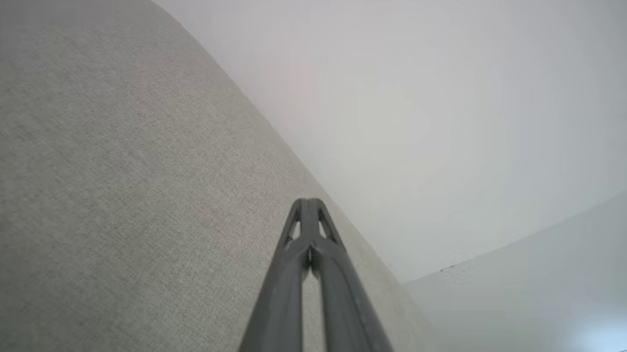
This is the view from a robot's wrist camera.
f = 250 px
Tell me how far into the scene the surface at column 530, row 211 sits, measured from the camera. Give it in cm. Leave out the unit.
65.0
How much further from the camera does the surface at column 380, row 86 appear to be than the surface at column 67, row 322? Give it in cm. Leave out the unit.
42.5
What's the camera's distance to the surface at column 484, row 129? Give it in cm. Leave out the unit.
56.4
